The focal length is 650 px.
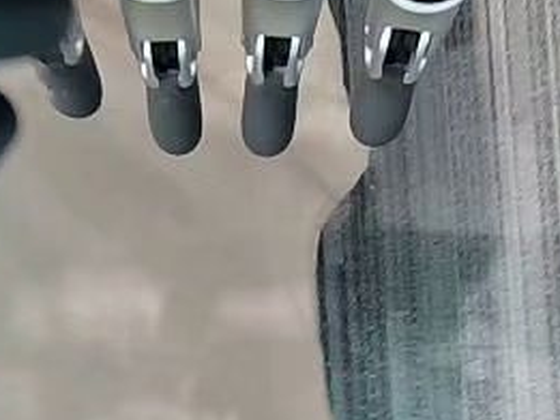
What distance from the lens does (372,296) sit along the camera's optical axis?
0.624 meters

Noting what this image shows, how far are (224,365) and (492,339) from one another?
0.336 meters

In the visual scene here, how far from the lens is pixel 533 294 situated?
0.570 metres

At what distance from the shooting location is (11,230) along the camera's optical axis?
0.245 meters

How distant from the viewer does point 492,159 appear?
60.2 cm

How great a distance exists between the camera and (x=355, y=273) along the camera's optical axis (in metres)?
0.635

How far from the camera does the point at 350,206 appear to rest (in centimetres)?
64.5

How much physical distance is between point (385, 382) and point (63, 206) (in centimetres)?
42.4

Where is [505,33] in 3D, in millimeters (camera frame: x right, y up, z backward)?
(197, 152, -616)

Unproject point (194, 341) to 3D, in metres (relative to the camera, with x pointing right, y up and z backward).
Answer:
(-0.042, -0.064, -0.307)

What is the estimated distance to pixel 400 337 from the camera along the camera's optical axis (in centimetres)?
60.7

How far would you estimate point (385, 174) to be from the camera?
2.093ft

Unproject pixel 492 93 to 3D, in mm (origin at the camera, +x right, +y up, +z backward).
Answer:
(187, 101, -612)

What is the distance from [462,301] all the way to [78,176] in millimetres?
415

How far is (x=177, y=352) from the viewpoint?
29.7 cm
